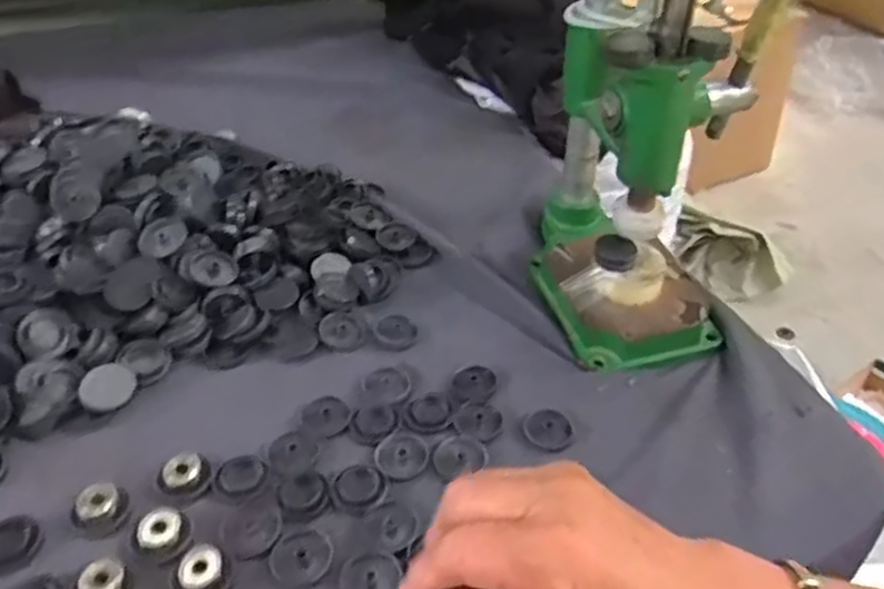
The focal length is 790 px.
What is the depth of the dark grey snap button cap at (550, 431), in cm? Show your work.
Opposite edges: (521, 431), (574, 431)
Actual size ≈ 3.5 cm
Apparent size = 574 − 521 = 53 px
Distance from the camera = focal length × actual size / apparent size = 790 × 3.5 / 53 = 52.2 cm
